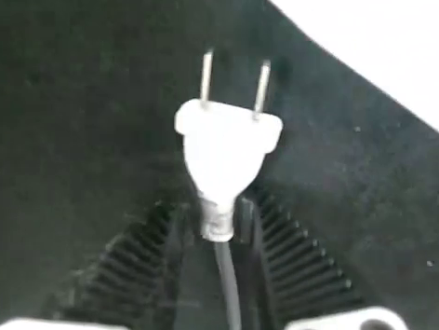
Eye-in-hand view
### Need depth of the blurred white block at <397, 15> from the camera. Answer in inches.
3.5 in

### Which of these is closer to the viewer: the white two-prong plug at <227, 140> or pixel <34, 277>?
The white two-prong plug at <227, 140>

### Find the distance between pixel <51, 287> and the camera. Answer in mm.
143 mm

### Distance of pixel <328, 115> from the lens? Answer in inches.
4.1 in

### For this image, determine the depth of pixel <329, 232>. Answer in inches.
4.8 in

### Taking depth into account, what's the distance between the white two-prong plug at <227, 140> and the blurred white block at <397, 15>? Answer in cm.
4.8 cm

